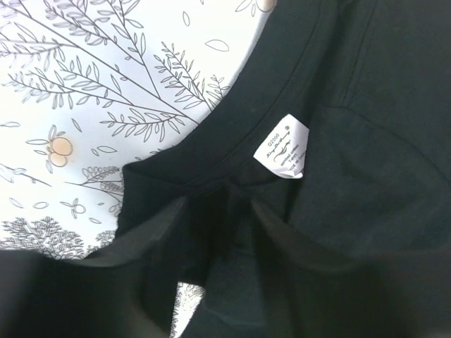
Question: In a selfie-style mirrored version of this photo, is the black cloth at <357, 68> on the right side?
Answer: no

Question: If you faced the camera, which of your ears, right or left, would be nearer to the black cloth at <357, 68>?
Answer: left

